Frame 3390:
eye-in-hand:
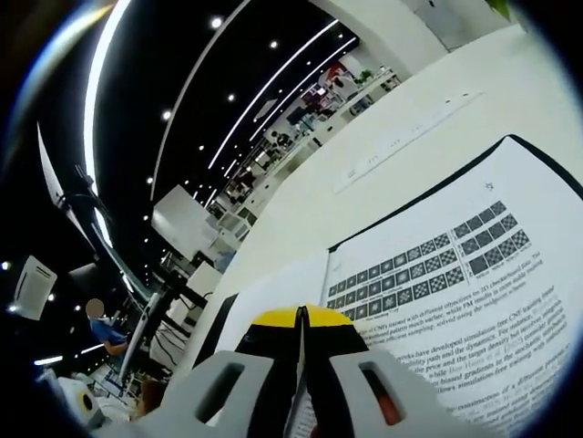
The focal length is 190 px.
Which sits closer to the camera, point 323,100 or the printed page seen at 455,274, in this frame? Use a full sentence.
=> Of point 323,100 and the printed page seen at 455,274, the shallower in depth is the printed page seen at 455,274.
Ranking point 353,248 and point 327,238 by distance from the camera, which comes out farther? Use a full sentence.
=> Looking at point 353,248 and point 327,238, the one further back is point 327,238.
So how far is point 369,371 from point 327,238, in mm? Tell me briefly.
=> Straight-line distance, point 369,371 to point 327,238: 184 millimetres.
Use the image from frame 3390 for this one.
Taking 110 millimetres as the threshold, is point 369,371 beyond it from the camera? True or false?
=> false
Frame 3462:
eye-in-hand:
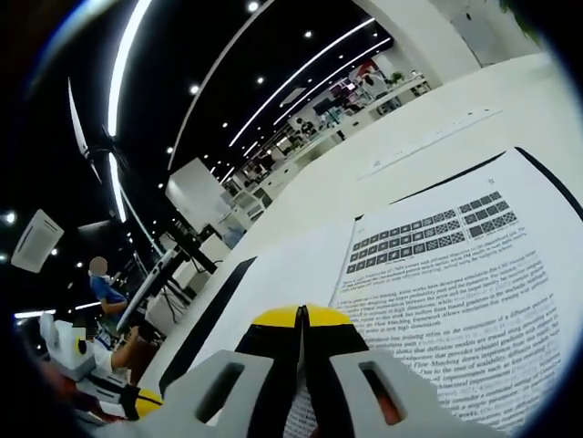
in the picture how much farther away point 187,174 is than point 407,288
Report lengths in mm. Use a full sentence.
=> Point 187,174 is farther from the camera than point 407,288 by 4065 millimetres.
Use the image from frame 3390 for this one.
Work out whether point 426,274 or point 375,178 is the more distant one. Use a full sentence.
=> Looking at point 426,274 and point 375,178, the one further back is point 375,178.
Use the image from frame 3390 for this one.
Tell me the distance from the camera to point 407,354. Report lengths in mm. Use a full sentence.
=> From where the picture was taken, point 407,354 is about 66 millimetres away.
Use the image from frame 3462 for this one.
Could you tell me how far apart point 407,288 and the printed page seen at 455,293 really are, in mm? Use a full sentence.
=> The vector from point 407,288 to the printed page seen at 455,293 has a length of 34 millimetres.
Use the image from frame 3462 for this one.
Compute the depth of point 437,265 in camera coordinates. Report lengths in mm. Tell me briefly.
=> Point 437,265 is at a depth of 94 millimetres.
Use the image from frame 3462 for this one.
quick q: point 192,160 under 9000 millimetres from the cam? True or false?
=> true
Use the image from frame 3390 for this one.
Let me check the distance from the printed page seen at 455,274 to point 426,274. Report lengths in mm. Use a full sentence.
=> Measured point to point, the printed page seen at 455,274 and point 426,274 are 19 millimetres apart.
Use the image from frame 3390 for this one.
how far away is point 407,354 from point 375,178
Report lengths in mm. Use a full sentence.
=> The actual distance between point 375,178 and point 407,354 is close to 219 millimetres.
